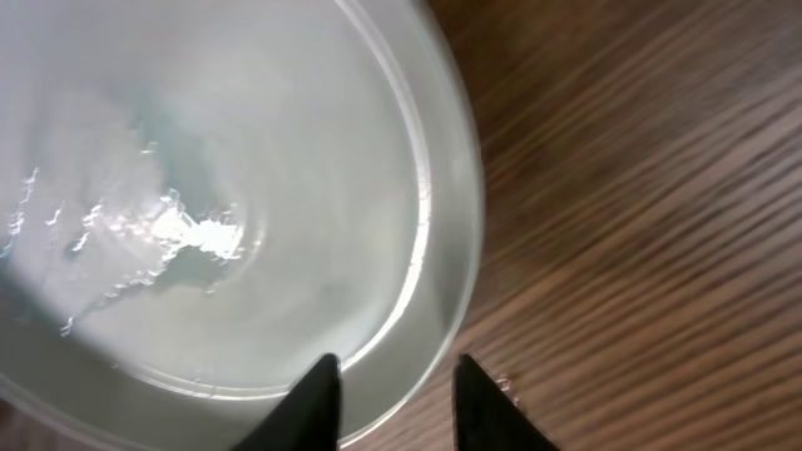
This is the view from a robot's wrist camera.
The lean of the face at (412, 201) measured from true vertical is 87 degrees.
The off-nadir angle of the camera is 22 degrees.
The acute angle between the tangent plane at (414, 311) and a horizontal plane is 32 degrees.
